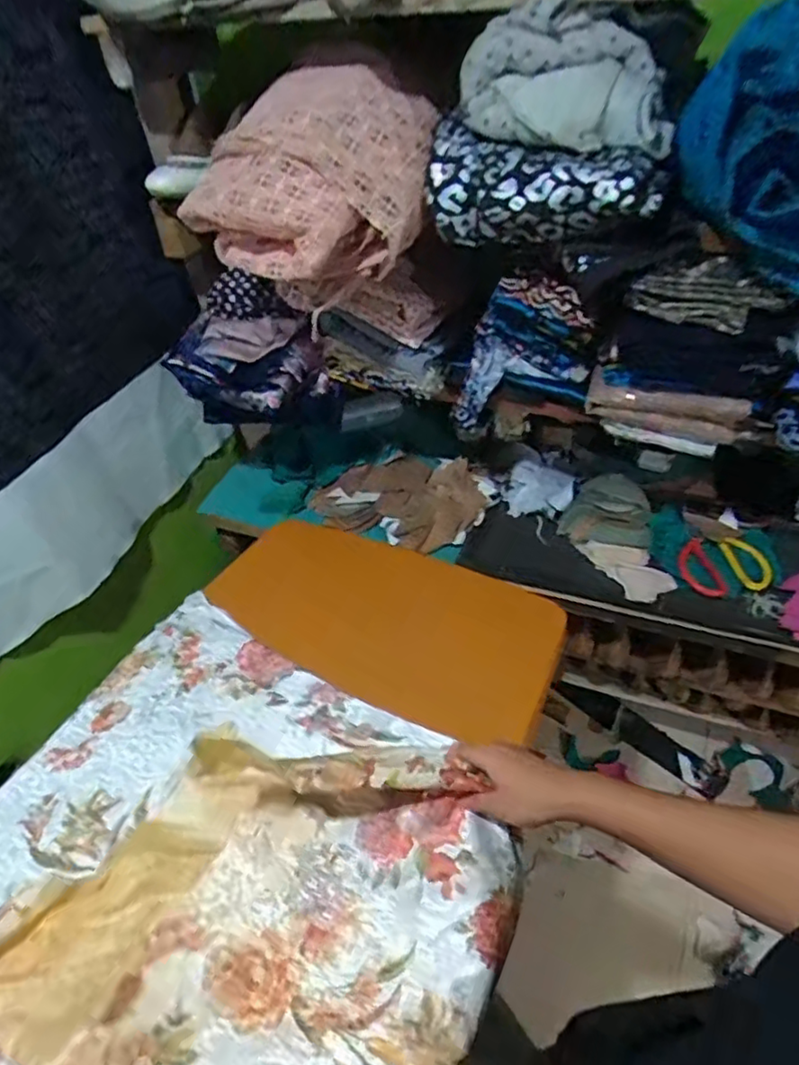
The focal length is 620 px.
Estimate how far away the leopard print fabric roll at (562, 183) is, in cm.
69.4
